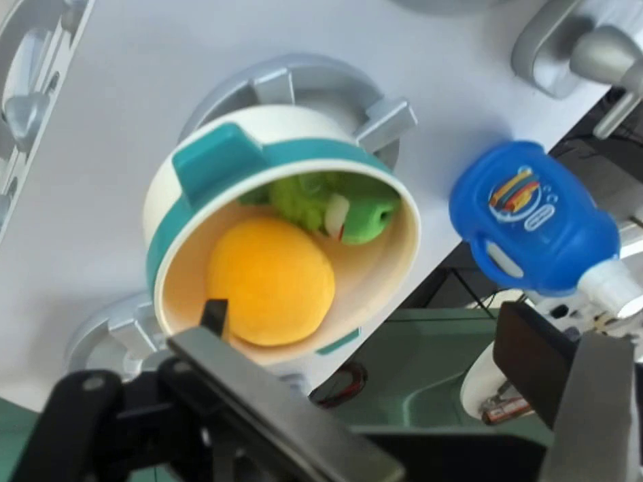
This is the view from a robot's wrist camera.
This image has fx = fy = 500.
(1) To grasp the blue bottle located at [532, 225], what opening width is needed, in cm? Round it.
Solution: 7 centimetres
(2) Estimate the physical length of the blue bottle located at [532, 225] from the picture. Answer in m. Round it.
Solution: 0.11 metres
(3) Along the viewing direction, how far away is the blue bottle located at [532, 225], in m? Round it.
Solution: 0.28 metres
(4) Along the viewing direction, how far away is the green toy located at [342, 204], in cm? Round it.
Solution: 22 centimetres
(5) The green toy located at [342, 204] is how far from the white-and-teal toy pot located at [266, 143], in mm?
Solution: 51 millimetres
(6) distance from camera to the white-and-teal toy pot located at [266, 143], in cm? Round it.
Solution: 19 centimetres
